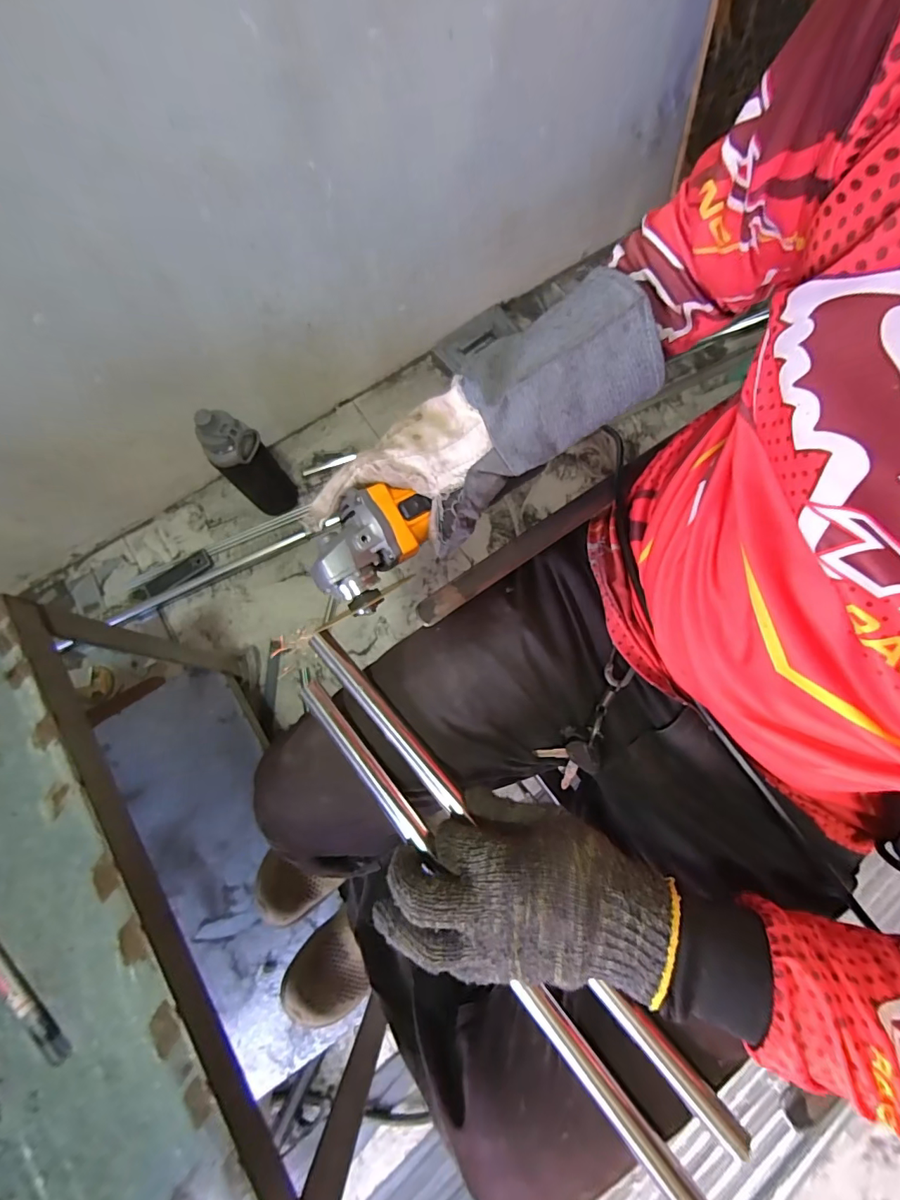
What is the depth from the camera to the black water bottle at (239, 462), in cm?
93.0
